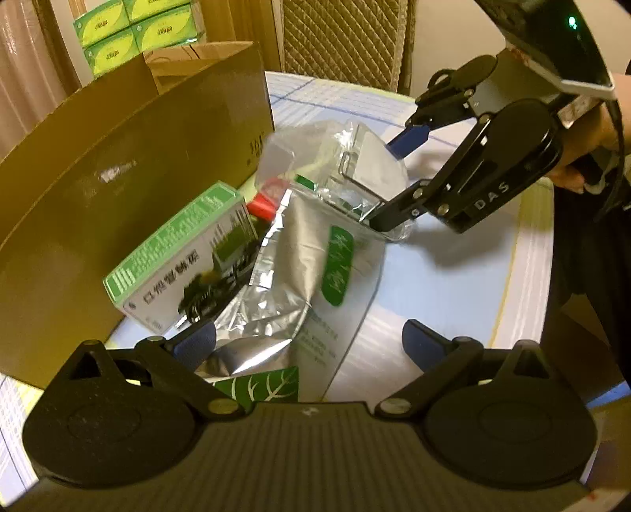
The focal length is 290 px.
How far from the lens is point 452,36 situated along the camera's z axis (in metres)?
0.565

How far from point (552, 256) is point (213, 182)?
1.007 feet

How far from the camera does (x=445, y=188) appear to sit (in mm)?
142

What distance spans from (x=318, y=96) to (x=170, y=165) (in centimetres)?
27.5

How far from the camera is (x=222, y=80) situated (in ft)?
0.616

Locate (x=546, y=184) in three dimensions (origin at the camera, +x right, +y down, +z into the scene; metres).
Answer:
(0.267, -0.069, 0.249)

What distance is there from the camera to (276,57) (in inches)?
34.24

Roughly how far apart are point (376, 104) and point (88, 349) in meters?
0.398

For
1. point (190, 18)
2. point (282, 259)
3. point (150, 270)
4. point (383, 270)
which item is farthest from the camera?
point (190, 18)

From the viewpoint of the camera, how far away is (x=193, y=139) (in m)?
0.190

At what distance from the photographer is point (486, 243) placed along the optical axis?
0.701 feet

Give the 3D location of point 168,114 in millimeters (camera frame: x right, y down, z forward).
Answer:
(-95, -86, 161)

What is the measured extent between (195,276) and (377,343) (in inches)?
5.03

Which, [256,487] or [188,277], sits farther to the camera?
[188,277]

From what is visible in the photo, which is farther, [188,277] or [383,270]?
[383,270]

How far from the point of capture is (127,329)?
18.9 centimetres

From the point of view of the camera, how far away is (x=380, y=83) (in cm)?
73.9

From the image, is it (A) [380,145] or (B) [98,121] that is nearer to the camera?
(A) [380,145]

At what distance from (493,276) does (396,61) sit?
2.322 ft

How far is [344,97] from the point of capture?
1.223 ft

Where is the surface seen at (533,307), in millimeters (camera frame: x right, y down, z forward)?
(171, 49, 174)

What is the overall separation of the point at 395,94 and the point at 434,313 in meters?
0.327

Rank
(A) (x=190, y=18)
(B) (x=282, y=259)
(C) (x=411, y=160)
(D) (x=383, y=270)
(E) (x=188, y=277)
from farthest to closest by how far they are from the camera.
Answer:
(A) (x=190, y=18)
(C) (x=411, y=160)
(D) (x=383, y=270)
(E) (x=188, y=277)
(B) (x=282, y=259)
